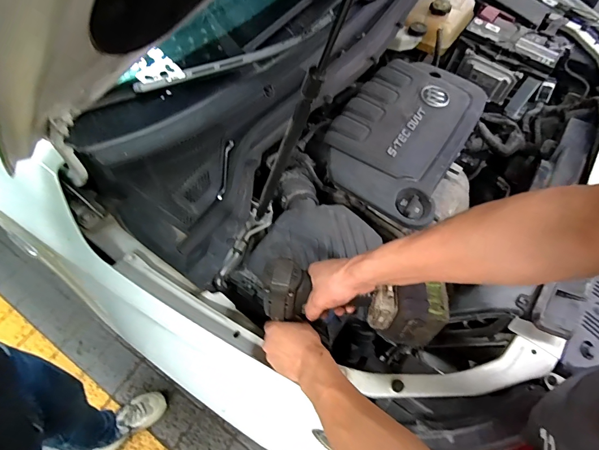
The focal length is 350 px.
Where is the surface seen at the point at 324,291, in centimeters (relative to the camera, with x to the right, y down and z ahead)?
(3.5, 9.7, 51.2)

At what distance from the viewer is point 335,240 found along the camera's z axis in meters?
0.707

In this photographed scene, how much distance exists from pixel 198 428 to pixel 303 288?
1.029m

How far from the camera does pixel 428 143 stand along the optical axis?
856mm

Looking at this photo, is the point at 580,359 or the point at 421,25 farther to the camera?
the point at 421,25

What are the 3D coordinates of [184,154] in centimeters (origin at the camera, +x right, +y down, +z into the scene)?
(-23.9, -14.7, 73.6)

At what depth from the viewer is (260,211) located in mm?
659

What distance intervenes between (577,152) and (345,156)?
2.330 feet

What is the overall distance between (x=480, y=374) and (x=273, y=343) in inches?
15.29

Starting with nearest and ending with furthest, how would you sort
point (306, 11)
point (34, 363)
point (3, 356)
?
1. point (3, 356)
2. point (34, 363)
3. point (306, 11)

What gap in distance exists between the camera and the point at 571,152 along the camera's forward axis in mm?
1015

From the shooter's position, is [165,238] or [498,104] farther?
[498,104]

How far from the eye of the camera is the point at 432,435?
588mm

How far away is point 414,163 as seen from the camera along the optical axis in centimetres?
82.8

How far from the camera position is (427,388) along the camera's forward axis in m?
0.620

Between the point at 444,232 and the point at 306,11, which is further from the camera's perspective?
the point at 306,11

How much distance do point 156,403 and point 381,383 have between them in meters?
0.980

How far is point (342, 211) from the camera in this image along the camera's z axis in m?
0.749

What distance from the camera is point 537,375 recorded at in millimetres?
648

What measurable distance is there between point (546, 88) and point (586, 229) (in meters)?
1.066

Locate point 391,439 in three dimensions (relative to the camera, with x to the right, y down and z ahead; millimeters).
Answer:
(97, 225, 372)

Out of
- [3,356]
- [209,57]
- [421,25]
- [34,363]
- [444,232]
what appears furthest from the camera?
[421,25]

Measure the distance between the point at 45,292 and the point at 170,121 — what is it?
1.333 metres
